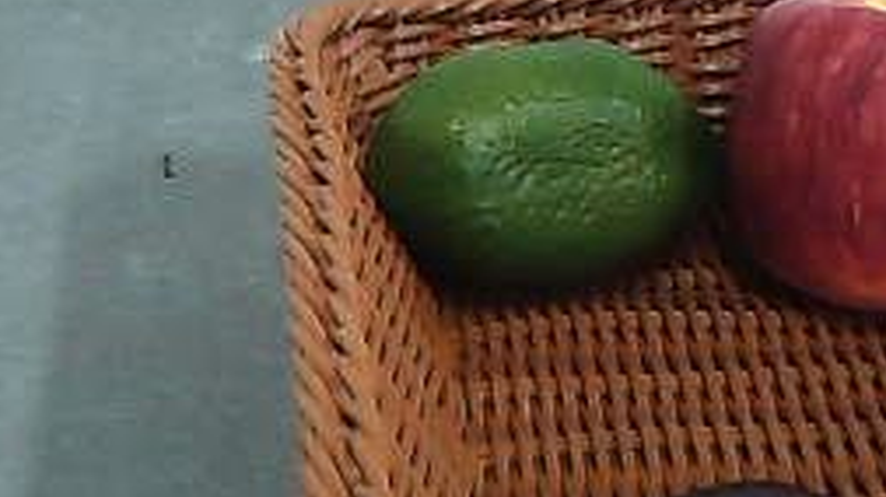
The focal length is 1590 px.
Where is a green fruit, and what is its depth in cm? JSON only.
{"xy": [541, 162], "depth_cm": 35.3}
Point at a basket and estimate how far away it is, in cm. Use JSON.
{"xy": [478, 428], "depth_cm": 34.0}
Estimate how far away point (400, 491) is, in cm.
24.7
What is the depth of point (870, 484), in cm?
31.8
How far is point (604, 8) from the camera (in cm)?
40.9
